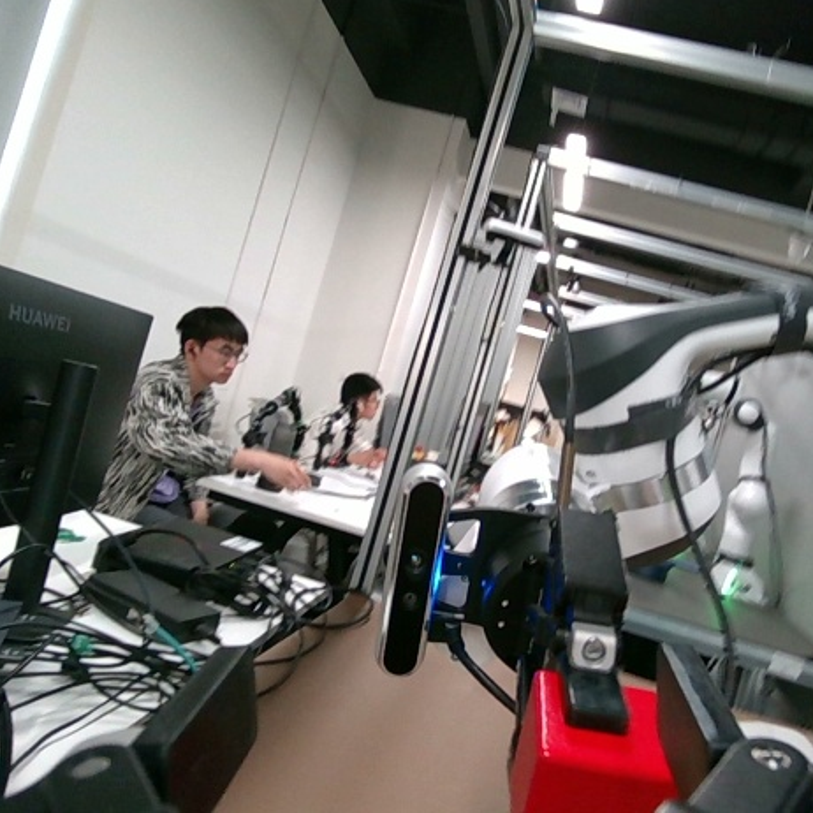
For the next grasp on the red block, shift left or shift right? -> right
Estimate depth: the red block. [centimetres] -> 21.7
